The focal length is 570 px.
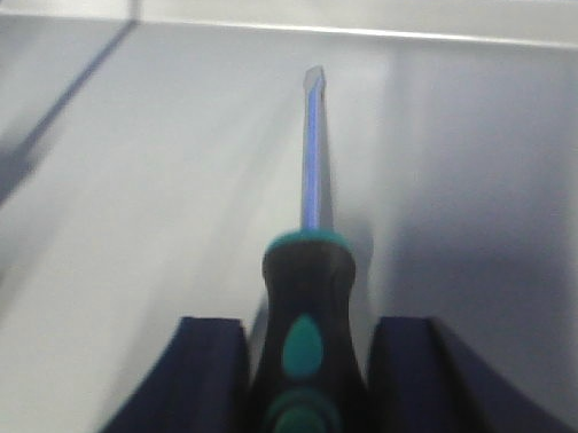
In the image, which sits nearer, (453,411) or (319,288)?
(453,411)

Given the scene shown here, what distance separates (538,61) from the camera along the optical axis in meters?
0.227

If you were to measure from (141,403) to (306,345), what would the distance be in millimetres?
30

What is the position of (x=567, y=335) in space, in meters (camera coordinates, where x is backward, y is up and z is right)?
(-0.165, -0.035, 0.082)

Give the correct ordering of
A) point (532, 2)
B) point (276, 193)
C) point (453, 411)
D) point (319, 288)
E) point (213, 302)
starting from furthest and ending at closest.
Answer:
point (532, 2) > point (276, 193) > point (213, 302) > point (319, 288) > point (453, 411)

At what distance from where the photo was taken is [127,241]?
19.8 cm

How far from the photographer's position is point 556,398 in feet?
0.512

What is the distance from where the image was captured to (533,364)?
16.1 cm

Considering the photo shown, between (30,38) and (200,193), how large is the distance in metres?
0.131

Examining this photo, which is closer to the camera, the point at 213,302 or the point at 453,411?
the point at 453,411

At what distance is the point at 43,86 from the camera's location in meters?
0.248

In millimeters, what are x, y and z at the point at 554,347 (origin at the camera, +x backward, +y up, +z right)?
(-164, -38, 77)

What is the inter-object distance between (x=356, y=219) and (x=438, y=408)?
117 millimetres

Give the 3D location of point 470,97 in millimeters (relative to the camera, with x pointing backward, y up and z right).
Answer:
(-221, 47, 72)

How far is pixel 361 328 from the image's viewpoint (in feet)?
0.565

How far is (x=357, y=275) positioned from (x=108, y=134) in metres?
0.116

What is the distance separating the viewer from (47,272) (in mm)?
194

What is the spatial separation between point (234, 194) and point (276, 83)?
58 mm

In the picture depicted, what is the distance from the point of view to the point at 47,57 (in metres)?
0.259

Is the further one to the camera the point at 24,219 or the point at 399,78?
the point at 399,78

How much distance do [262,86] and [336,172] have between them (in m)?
0.056

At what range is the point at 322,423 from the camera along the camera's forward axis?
0.089m

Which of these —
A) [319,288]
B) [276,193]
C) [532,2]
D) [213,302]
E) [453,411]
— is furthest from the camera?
[532,2]
